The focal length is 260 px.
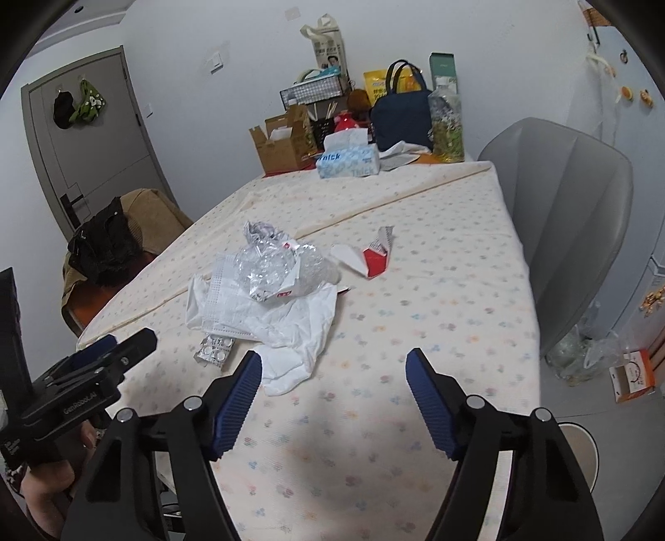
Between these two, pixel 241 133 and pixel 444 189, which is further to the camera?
pixel 241 133

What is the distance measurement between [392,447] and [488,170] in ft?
1.912

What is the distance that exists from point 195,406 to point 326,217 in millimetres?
368

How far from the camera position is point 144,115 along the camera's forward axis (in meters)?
1.121

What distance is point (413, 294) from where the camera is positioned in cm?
25.8

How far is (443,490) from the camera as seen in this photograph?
0.389 ft

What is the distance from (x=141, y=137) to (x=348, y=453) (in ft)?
6.881

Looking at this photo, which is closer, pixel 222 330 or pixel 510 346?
pixel 510 346

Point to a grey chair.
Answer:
[570,207]

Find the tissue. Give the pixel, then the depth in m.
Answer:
(290,325), 0.228 m

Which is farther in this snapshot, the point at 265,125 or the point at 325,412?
the point at 265,125

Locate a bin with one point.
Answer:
[580,449]

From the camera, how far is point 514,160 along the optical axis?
1.581ft

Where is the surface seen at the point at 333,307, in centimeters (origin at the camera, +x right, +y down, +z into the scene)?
(0.1, 2.1, 24.0)

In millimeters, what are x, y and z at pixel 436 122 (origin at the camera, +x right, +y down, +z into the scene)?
(260, -407, 507)

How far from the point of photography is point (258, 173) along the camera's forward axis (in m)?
1.250

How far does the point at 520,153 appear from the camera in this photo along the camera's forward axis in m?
0.465

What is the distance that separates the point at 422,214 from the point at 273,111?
1.020m

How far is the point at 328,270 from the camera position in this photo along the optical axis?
0.878 feet

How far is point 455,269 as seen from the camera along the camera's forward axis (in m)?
0.272
